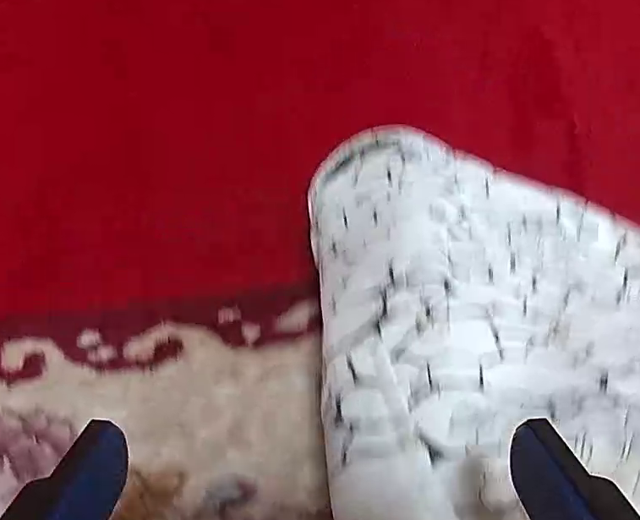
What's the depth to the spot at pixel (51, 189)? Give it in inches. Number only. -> 17.0
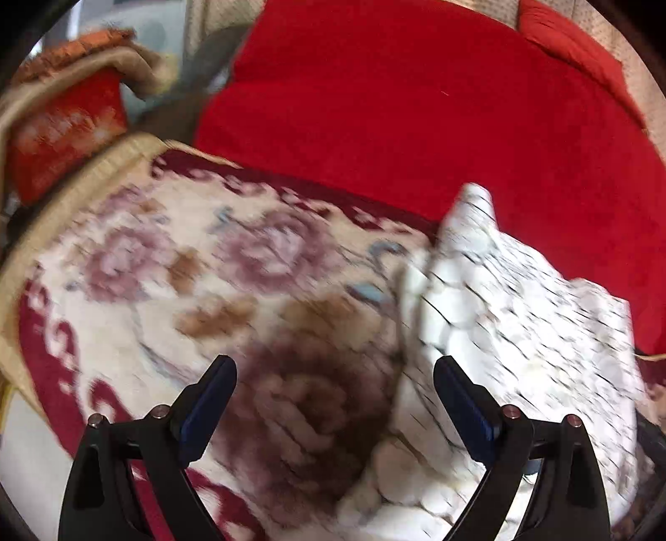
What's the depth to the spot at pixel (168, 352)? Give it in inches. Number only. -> 6.6
